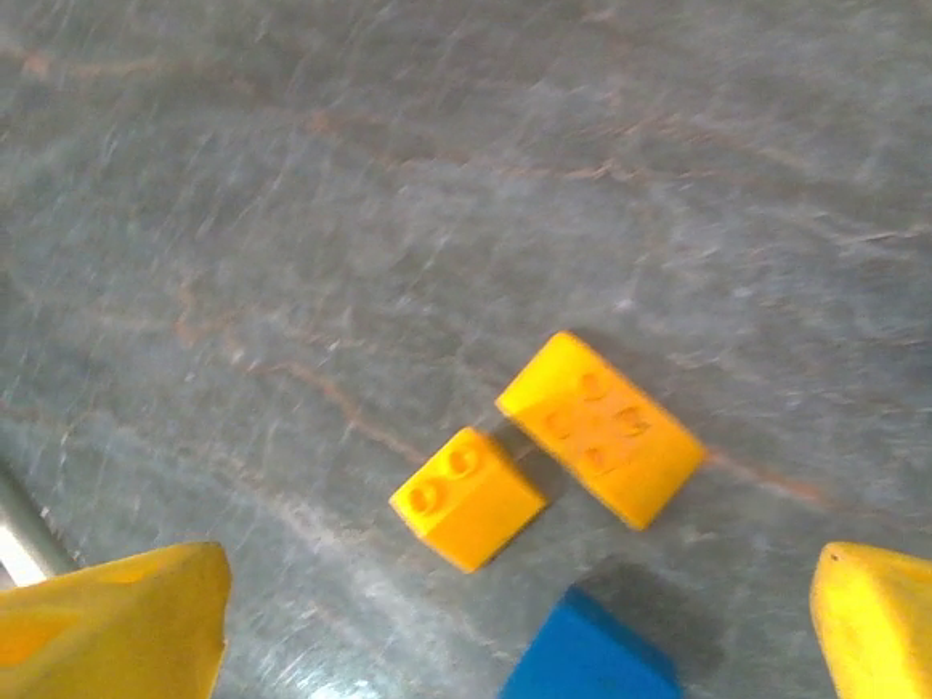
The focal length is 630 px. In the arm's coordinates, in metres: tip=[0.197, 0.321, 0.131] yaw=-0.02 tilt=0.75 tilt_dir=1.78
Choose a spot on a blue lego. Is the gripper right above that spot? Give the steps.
Blue lego: at (591, 669)
Going straight down, the gripper lands at: (594, 540)
Offset right in the picture: about 0.001 m
Offset up in the picture: about -0.032 m
Picture right, in the arm's axes = (cos(yaw), sin(yaw)) = (cos(-0.02), sin(-0.02)) = (1.000, -0.020)
Picture up, in the arm's axes = (-sin(yaw), cos(yaw)) = (0.020, 1.000)
Move = offset right * picture right + offset up * picture up = 0.001 * (1.000, -0.020) + (-0.032) * (0.020, 1.000) = (0.000, -0.032) m
Target = tip + move = (0.197, 0.321) + (0.000, -0.032) = (0.197, 0.289) m
Length of the move = sqrt(0.000^2 + (-0.032)^2) = 0.032 m
Lined up (within 0.02 m)? 0.032 >= 0.02, so no
